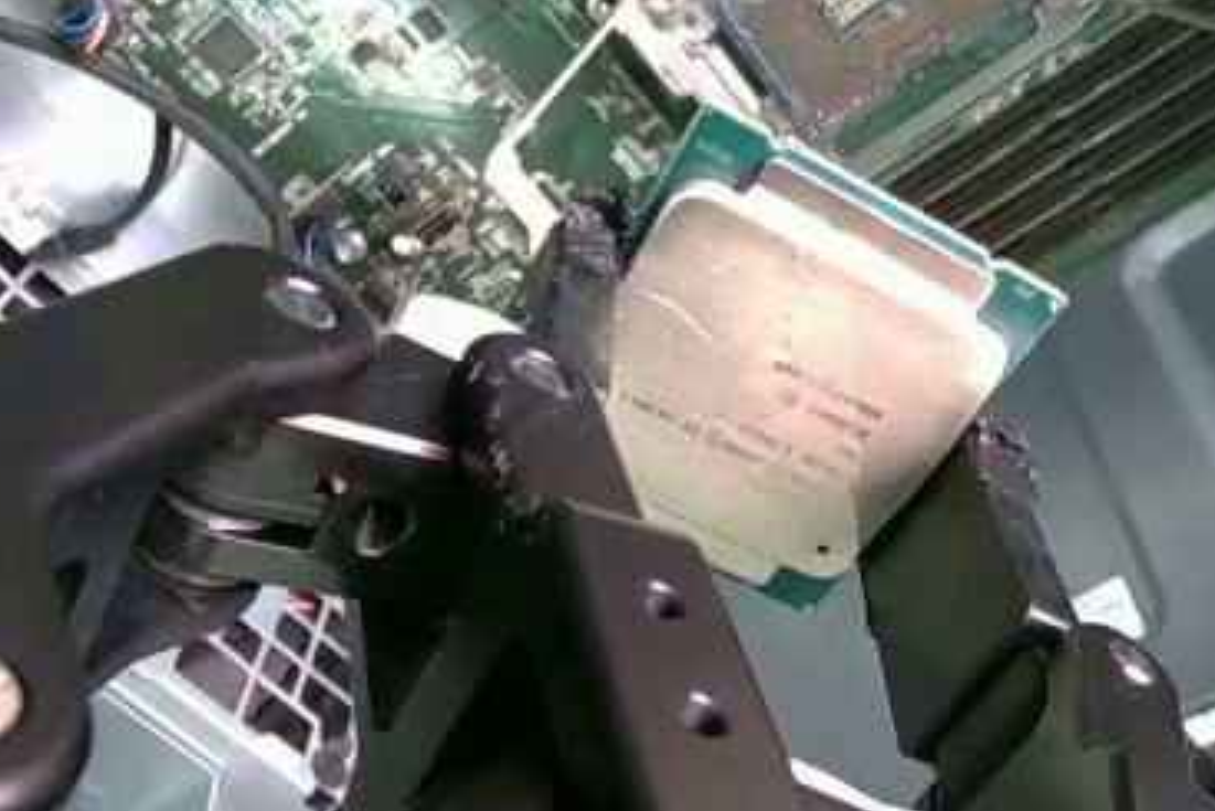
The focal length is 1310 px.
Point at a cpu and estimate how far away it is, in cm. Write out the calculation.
Pixel: (802, 369)
Edge pixels: (620, 276), (943, 459)
Size in the image = sqrt((943 - 620)^2 + (459 - 276)^2) = 371 px
Physical size ≈ 4.2 cm
Depth = focal length * physical size / size in the image = 1310 * 4.2 / 371 = 14.8 cm
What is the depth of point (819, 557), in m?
0.16
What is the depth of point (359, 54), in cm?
29.3
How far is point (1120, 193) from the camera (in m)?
0.31
